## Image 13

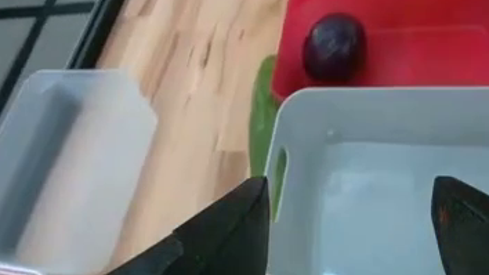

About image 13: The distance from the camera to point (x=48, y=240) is 47 cm.
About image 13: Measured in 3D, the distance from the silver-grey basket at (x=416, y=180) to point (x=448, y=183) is 27 cm.
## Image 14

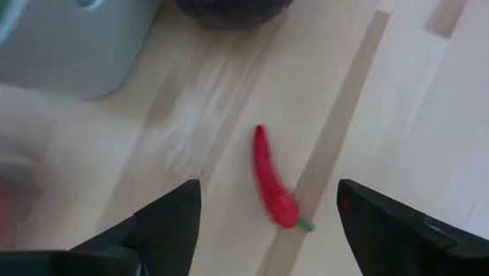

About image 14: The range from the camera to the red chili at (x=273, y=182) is 15 cm.
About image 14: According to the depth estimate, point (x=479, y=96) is 15 cm from the camera.
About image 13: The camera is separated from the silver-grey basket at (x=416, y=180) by 35 cm.
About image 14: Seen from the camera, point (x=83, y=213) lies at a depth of 15 cm.
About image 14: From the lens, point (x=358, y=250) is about 9 cm away.
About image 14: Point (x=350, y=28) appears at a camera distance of 16 cm.
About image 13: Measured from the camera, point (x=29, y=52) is 206 cm away.
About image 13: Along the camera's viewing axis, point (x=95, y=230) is 45 cm out.
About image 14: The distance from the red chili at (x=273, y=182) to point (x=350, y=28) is 9 cm.
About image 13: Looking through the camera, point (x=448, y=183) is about 10 cm away.
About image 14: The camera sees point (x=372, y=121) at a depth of 16 cm.
